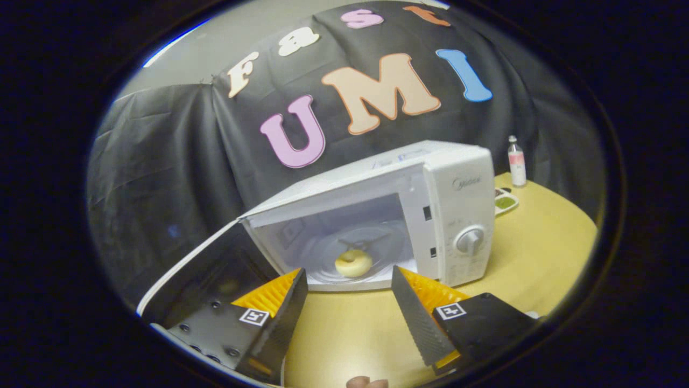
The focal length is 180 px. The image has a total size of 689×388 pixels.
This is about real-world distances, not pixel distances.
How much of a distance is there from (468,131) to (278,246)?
2.341 feet

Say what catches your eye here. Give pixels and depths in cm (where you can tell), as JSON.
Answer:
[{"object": "white microwave", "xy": [457, 178], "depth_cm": 16.0}, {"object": "small dish", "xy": [504, 203]}, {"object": "bottle", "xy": [516, 161]}]

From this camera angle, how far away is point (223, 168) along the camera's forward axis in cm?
82.4

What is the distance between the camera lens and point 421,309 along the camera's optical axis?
0.074 m

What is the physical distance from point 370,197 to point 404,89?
1.680 feet

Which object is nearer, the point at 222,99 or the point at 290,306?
the point at 290,306

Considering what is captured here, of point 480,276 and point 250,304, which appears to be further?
point 480,276

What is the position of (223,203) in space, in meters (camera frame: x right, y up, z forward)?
(-0.769, -0.042, 0.895)

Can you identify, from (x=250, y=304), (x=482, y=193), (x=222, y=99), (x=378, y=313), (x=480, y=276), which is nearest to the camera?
(x=250, y=304)

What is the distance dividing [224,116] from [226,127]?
0.309 feet

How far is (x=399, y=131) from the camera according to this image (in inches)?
20.99

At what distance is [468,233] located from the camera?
0.172m

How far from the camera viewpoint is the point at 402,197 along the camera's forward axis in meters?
0.223

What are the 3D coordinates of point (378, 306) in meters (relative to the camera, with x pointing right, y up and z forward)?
(0.061, -0.228, 0.255)

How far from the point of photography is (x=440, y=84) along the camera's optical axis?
420 mm

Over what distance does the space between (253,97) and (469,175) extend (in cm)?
92.4

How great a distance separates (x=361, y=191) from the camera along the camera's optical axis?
22.9 cm

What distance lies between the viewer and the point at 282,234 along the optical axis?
0.356 m
